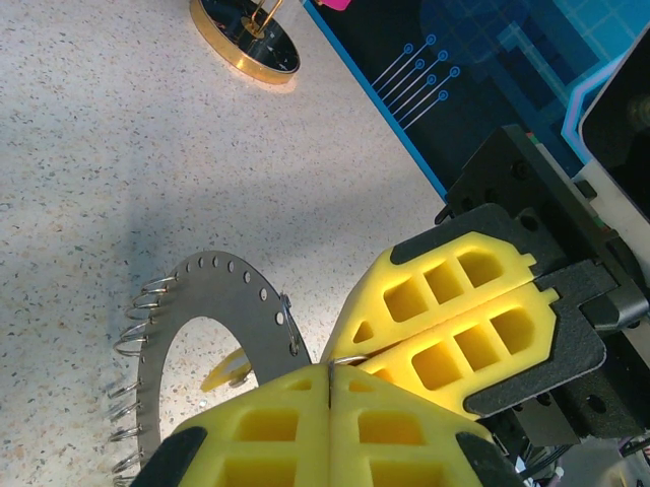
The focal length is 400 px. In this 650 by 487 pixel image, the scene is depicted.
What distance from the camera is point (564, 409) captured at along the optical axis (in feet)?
0.441

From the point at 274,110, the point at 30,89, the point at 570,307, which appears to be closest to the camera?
the point at 570,307

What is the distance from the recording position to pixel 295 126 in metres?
0.500

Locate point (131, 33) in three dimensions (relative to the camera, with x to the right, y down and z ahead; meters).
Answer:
(-0.192, -0.208, 0.388)

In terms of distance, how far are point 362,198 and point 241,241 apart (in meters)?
0.219

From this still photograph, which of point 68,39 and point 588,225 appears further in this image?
point 68,39

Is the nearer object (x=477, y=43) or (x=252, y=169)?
(x=252, y=169)

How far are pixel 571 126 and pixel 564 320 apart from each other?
647 mm

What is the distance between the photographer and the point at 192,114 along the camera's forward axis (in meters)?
0.387

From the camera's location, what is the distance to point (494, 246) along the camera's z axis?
113 mm

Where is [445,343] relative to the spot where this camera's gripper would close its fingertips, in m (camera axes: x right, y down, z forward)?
(0.031, -0.008, 0.011)

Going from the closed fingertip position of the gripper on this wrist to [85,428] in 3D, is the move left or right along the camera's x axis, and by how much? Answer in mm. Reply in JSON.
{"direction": "left", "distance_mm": 128}

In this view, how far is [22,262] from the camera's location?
0.227 m

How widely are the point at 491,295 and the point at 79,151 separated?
298 millimetres

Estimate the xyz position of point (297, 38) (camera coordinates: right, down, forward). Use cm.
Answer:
(-4.6, -33.7, 64.7)

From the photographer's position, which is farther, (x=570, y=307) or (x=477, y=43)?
(x=477, y=43)

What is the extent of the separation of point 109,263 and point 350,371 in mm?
229

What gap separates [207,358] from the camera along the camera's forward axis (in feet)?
0.885

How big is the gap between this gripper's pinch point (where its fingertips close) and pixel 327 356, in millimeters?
14

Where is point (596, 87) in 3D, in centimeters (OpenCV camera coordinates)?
(41.2, -23.5, 59.2)

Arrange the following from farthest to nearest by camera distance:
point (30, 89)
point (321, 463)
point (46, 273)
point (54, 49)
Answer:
point (54, 49) > point (30, 89) > point (46, 273) > point (321, 463)

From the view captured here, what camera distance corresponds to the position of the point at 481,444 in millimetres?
60

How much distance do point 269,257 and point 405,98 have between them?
0.535 meters

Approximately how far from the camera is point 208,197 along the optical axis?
345mm

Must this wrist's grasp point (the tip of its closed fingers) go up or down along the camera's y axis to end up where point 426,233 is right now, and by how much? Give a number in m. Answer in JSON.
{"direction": "up", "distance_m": 0.037}

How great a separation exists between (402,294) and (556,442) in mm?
85

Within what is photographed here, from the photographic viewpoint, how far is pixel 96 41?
13.91 inches
